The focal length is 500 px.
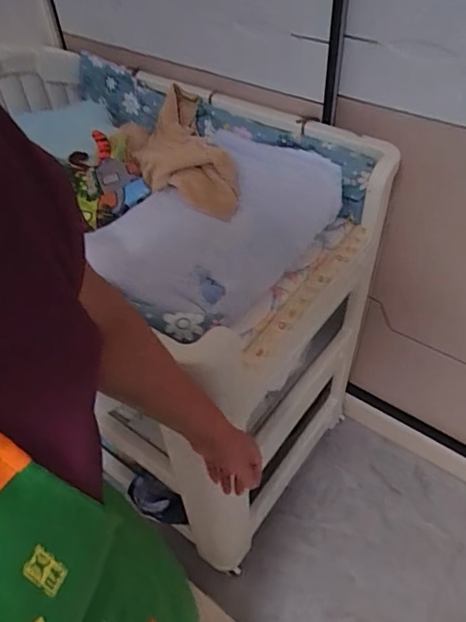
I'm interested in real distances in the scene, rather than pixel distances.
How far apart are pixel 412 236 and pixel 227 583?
37.33 inches

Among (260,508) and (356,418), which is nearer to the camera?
(260,508)

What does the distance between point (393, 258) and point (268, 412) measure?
471 mm

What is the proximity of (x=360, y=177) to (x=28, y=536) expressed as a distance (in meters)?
0.793

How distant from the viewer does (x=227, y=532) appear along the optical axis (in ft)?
3.578

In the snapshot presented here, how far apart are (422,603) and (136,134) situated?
1256 mm

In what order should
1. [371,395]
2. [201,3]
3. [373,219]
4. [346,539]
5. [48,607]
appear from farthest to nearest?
[371,395] > [346,539] > [201,3] > [373,219] > [48,607]

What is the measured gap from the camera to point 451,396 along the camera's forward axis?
1233 mm

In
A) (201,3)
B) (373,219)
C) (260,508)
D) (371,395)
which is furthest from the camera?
(371,395)

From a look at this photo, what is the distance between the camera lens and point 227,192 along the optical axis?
853 millimetres

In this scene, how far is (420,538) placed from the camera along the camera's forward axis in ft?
4.128

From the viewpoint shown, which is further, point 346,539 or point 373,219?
point 346,539

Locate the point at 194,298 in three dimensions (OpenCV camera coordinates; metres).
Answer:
(-0.055, -0.017, 0.713)

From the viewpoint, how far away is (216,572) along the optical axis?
124.0 centimetres

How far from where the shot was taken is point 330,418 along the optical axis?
1.263 m

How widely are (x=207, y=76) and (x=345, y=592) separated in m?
1.230

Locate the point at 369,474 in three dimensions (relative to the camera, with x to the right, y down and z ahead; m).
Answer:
(0.373, 0.448, 1.360)

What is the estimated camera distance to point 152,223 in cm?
86.7

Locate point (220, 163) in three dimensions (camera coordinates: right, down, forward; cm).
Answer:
(-2.2, -25.5, 86.2)

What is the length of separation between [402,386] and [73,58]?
3.814ft

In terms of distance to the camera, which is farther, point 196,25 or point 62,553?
point 196,25

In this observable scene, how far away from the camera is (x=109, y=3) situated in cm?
124.7

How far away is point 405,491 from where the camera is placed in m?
1.322
